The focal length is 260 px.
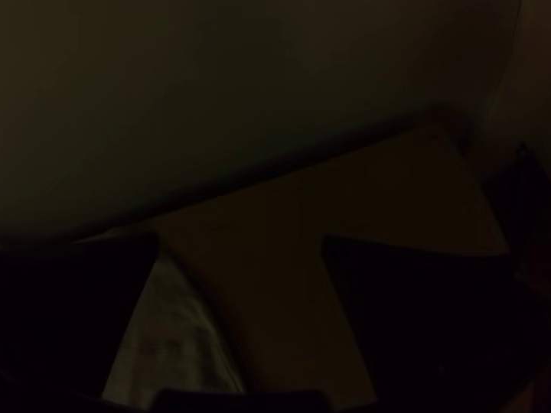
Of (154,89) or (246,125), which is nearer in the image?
(154,89)

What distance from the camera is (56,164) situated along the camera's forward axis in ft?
0.726

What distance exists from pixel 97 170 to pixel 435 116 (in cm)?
48.7

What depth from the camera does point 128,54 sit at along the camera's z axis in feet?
0.508

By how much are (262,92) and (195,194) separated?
0.174 m

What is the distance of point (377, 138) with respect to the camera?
0.335 m

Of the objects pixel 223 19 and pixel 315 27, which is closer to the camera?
pixel 223 19

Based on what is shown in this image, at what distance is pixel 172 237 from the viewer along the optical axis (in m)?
0.296

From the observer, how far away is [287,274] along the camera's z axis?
0.260 metres

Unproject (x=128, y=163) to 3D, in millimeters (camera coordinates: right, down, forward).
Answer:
(-163, -46, 259)

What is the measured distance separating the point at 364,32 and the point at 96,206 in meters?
0.393

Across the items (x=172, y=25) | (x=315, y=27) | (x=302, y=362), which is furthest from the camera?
(x=302, y=362)

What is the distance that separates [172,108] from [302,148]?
16.8cm

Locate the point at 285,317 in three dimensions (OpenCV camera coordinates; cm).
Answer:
(1.2, 10.9, 24.2)

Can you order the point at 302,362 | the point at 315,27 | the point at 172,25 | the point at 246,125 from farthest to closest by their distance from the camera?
1. the point at 246,125
2. the point at 302,362
3. the point at 315,27
4. the point at 172,25

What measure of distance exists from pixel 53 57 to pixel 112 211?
246mm

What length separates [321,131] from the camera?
0.305 metres

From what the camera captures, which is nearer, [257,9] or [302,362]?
[257,9]

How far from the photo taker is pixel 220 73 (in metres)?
0.200

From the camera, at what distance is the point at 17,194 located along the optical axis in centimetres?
23.4

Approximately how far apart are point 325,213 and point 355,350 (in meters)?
0.147

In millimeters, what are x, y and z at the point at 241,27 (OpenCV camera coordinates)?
(-23, -137, 167)

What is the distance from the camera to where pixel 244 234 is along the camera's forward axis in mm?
284
